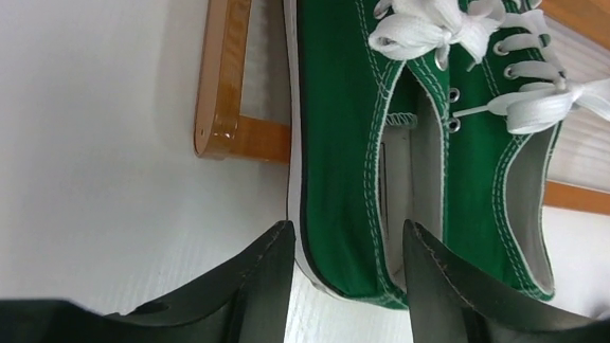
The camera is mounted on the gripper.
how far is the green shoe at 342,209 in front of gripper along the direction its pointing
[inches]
0.8 inches

